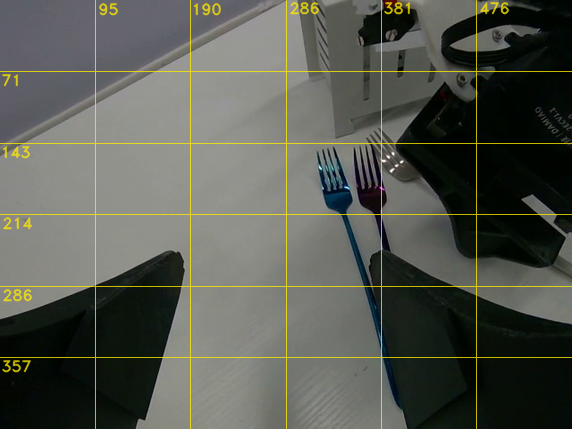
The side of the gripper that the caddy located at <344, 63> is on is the right.
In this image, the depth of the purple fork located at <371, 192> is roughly 30.6 cm.
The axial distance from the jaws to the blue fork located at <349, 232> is 9.1 cm.
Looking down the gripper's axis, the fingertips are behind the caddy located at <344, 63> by 20.1 cm.
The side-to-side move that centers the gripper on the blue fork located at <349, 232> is 5.6 cm right.
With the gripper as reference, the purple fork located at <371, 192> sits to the right.
